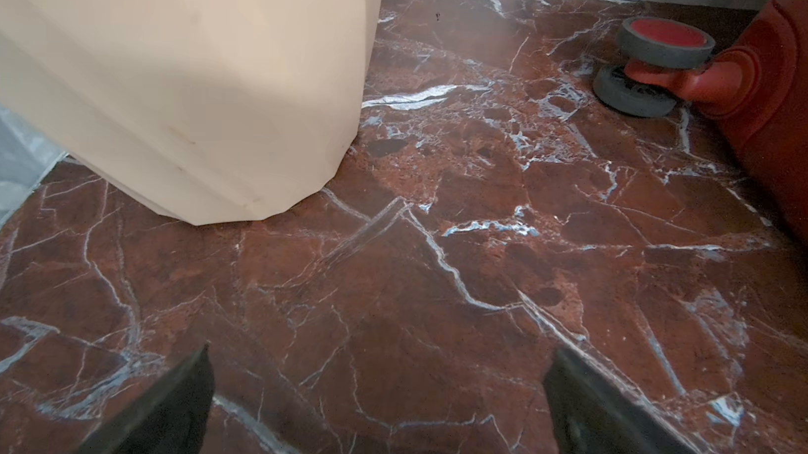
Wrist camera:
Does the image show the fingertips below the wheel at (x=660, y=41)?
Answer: yes
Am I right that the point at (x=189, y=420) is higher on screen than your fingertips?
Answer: no
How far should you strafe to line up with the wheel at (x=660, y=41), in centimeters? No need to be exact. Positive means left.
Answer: -18
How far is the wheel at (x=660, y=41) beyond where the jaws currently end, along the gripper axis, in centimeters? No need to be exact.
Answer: 17
